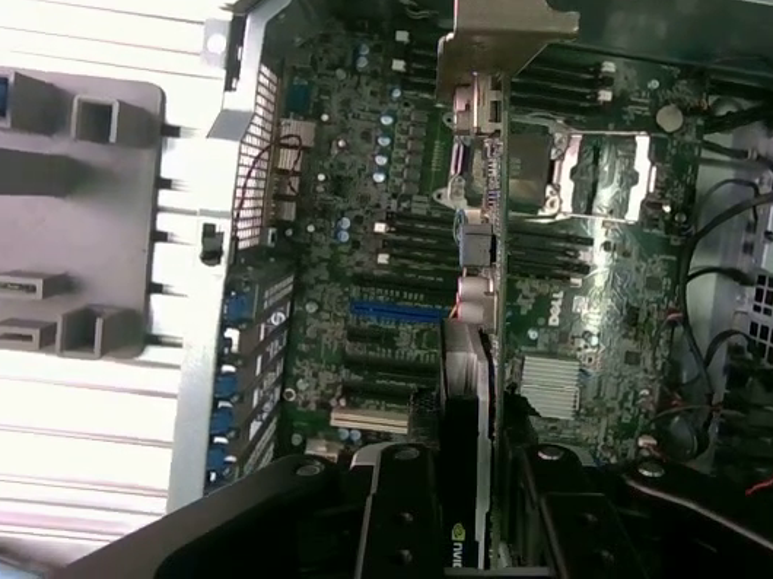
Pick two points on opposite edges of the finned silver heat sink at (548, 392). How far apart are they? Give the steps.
Physical span ≈ 4.7 cm
Edge pixels: (545, 418), (554, 357)
Span in pixels = sqrt((554 - 545)^2 + (418 - 357)^2) = 62 px
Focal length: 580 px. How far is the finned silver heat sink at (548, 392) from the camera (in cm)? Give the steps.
Distance from the camera = focal length * physical span / span in pixels = 580 * 4.7 / 62 = 44.0 cm
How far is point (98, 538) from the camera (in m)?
0.445
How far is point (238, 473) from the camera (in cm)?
31.9
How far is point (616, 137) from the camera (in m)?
0.404
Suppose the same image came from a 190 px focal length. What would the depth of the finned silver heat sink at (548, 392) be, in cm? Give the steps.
Distance from the camera = focal length * physical span / span in pixels = 190 * 4.7 / 62 = 14.4 cm
